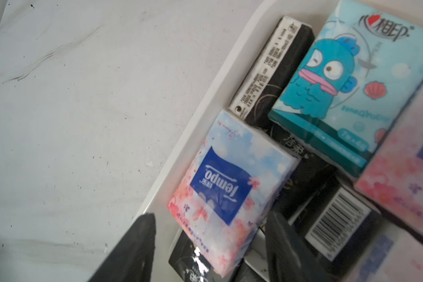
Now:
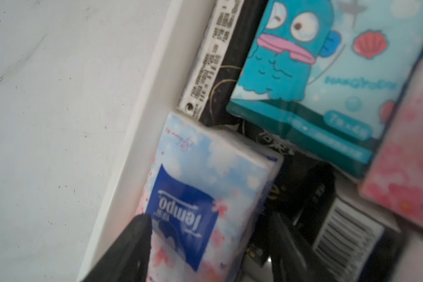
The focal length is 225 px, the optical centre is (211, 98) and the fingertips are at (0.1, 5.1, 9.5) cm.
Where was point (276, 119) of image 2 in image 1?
[304, 128]
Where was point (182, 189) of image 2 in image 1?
[226, 166]
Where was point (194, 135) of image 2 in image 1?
[240, 129]
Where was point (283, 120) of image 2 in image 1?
[308, 130]
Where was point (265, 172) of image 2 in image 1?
[290, 163]
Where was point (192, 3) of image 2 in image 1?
[254, 36]
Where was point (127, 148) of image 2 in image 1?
[189, 131]
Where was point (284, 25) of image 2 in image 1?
[319, 66]
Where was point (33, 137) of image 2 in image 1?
[75, 111]
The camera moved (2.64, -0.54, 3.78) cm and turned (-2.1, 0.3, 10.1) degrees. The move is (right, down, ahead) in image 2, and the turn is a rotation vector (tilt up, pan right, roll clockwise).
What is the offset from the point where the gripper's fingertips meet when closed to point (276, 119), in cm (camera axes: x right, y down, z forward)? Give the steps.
In image 1: (304, 128)
Lens distortion: small
With the camera's turn undone = (304, 128) rotated by (2.1, -0.3, -10.1) degrees = (305, 103)
Parallax in x = 305 - 276 = 29 px
Pixels from centre = 305 - 211 = 94 px
Depth = (focal length × move right - pixels from centre × move ahead) / parallax = (225 × 2.64 - 94 × 3.78) / 29 = (594 - 355.32) / 29 = 238.68 / 29 = 8.2 cm
Right of the camera = (x - centre x) × depth / focal length = (276 - 211) × 8.2 / 225 = 2.4 cm
Down from the camera = (y - centre y) × depth / focal length = (119 - 98) × 8.2 / 225 = 0.8 cm
From the fingertips = (right, down, depth) - fingertips = (2.4, 0.8, 8.2) - (0.1, 5.1, 9.5) = (2.3, -4.3, -1.3) cm
Between the fingers? no
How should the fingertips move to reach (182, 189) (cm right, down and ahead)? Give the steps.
In image 1: (226, 166)
Lens distortion: small
With the camera's turn undone = (226, 166) rotated by (2.1, -0.3, -10.1) degrees = (236, 154)
Parallax in x = 236 - 182 = 54 px
Pixels from centre = 236 - 211 = 25 px
Depth = (focal length × move right - pixels from centre × move ahead) / parallax = (225 × 2.64 - 25 × 3.78) / 54 = (594 - 94.5) / 54 = 499.5 / 54 = 9.2 cm
Right of the camera ≈ -1.2 cm
Down from the camera ≈ 3.5 cm
From the fingertips = (right, down, depth) - fingertips = (-1.2, 3.5, 9.2) - (0.1, 5.1, 9.5) = (-1.3, -1.6, -0.3) cm
Between the fingers? maybe
